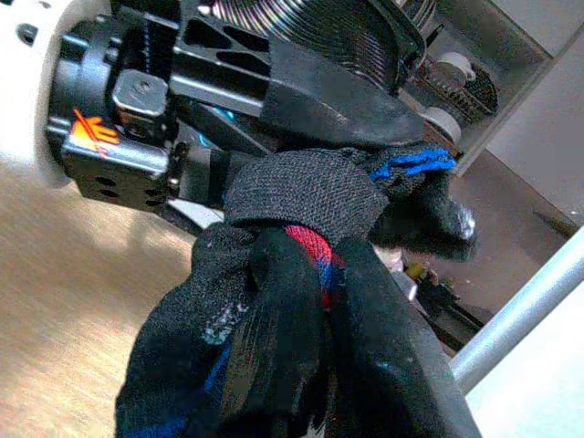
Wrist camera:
depth from camera for the dark sock at pixel (300, 196)
A rough figure will do.
roughly 10 cm
Measure how far point (317, 286) and the dark sock at pixel (300, 196) are from each other. A rough figure will do.
roughly 3 cm
Who's farther from the camera here, point (320, 204) or point (41, 249)?
point (41, 249)
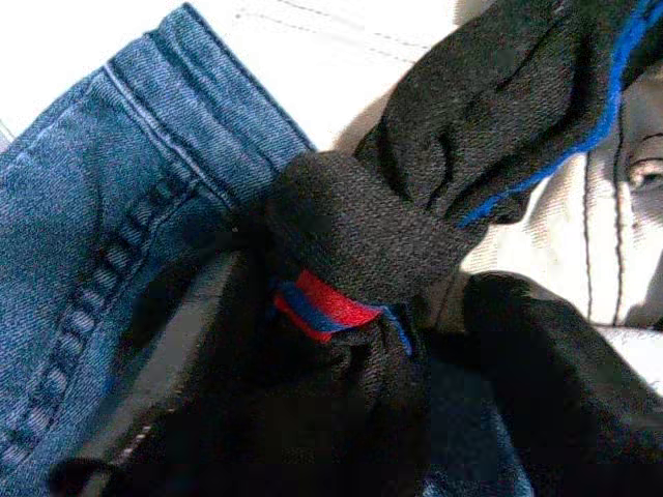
depth from camera for the black garment at pixel (487, 115)
A rough figure will do.
roughly 8 cm
Measure how far point (286, 153) and the black garment at pixel (487, 115) are from each other. A rough figure will do.
roughly 5 cm
